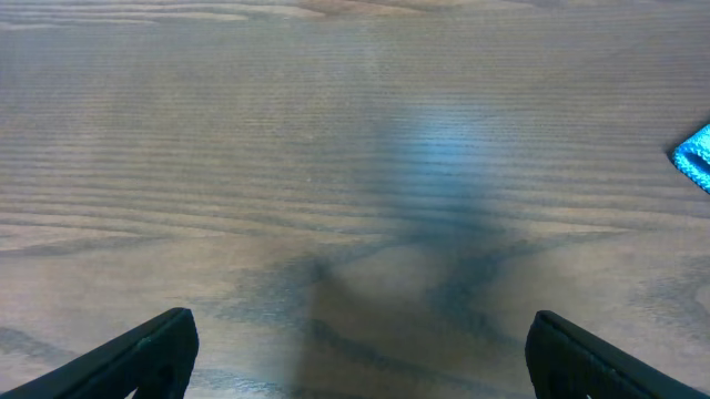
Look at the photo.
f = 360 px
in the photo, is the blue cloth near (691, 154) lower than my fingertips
no
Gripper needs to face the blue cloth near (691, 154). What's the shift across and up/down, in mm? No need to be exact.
191 mm to the right / 6 mm up
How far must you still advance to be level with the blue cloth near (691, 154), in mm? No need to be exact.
123 mm
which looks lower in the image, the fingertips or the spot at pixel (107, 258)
the fingertips
